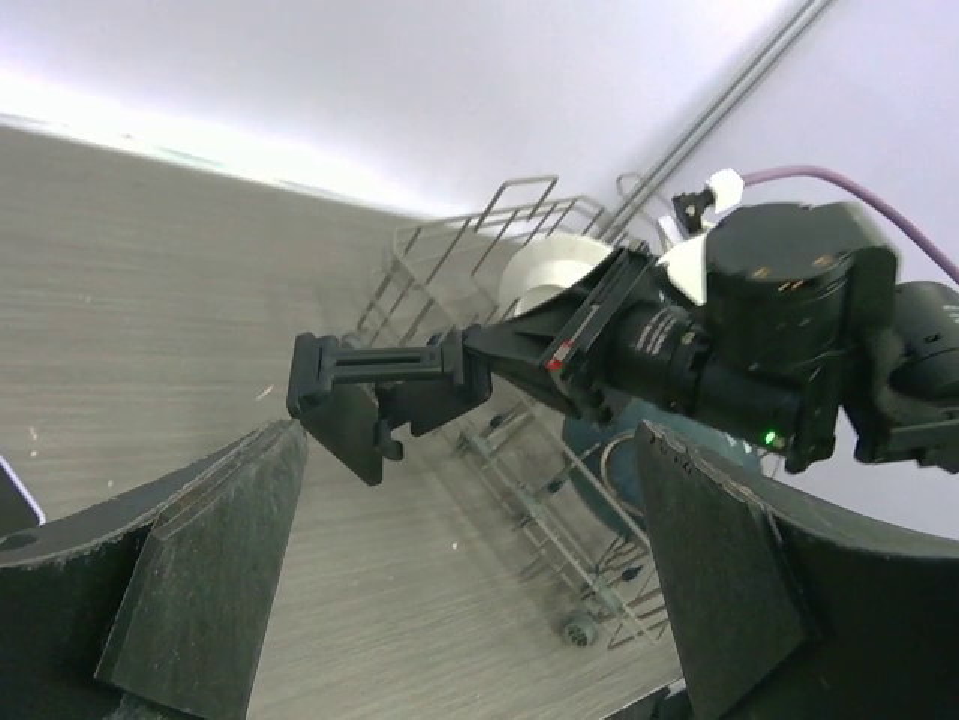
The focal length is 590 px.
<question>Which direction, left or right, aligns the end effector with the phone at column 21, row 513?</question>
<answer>left</answer>
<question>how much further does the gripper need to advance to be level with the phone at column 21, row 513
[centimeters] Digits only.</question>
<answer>9.5</answer>
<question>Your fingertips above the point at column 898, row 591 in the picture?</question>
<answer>yes</answer>
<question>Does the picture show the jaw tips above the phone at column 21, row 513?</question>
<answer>yes</answer>
